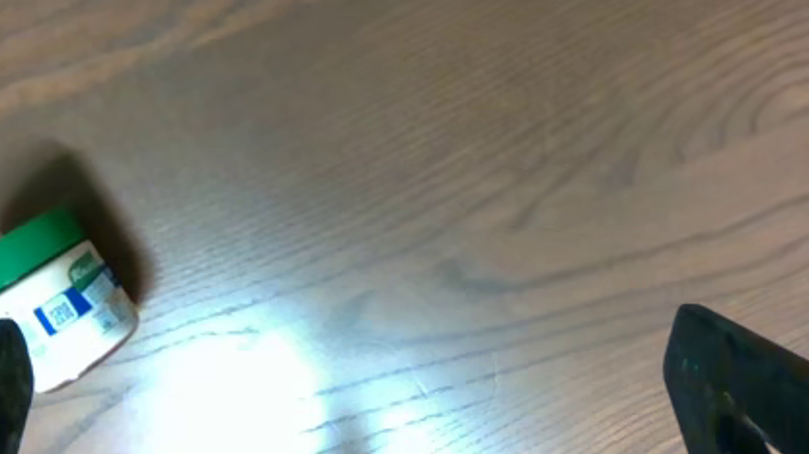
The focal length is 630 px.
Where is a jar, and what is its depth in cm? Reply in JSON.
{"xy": [39, 283], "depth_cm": 32.2}
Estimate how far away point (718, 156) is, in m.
0.402
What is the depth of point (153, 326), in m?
0.396
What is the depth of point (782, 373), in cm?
7.1
